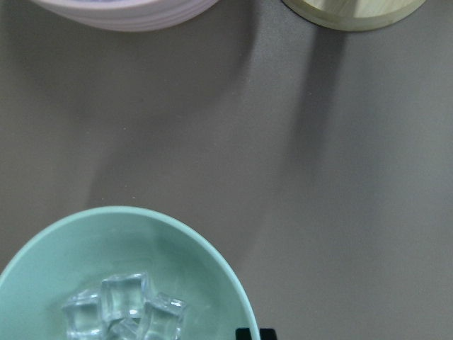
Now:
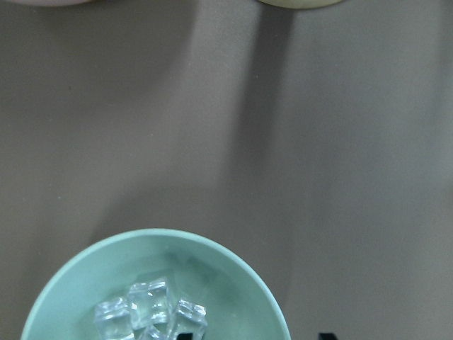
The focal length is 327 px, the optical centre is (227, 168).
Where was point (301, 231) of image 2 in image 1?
[346, 232]
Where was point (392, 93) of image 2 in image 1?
[431, 111]
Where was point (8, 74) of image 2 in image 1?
[88, 86]
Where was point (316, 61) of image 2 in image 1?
[364, 80]
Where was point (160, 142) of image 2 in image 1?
[223, 150]
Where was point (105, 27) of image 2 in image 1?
[174, 44]
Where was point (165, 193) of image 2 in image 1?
[228, 195]
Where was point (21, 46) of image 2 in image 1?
[98, 60]
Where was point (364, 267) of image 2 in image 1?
[400, 264]
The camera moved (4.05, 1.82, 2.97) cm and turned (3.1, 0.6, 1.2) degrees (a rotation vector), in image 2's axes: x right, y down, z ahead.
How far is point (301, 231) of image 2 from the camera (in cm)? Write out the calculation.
In image 1: (346, 232)
Lens distortion: small
Without the rotation = (346, 232) rotated by (-3.1, -0.6, -1.2) degrees = (345, 248)
Parallax in x = 345 - 301 = 44 px
Pixels from centre = 345 - 227 = 118 px
Depth = (focal length * move right - pixels from centre * move ahead) / parallax = (327 * 4.05 - 118 * 2.97) / 44 = (1324.35 - 350.46) / 44 = 973.89 / 44 = 22.1 cm
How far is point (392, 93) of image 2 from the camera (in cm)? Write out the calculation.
In image 1: (431, 111)
Lens distortion: small
Without the rotation = (431, 111) rotated by (-3.1, -0.6, -1.2) degrees = (424, 125)
Parallax in x = 424 - 392 = 32 px
Pixels from centre = 424 - 227 = 197 px
Depth = (focal length * move right - pixels from centre * move ahead) / parallax = (327 * 4.05 - 197 * 2.97) / 32 = (1324.35 - 585.09) / 32 = 739.26 / 32 = 23.1 cm
